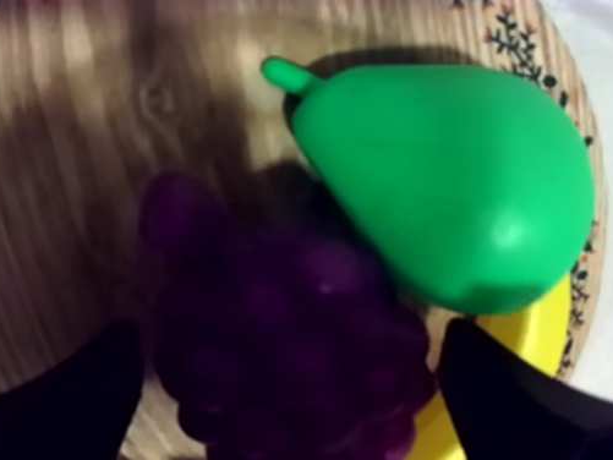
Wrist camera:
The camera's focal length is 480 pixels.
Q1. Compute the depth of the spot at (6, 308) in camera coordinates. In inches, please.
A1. 4.5 inches

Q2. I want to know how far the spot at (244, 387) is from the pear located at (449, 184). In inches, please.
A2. 2.3 inches

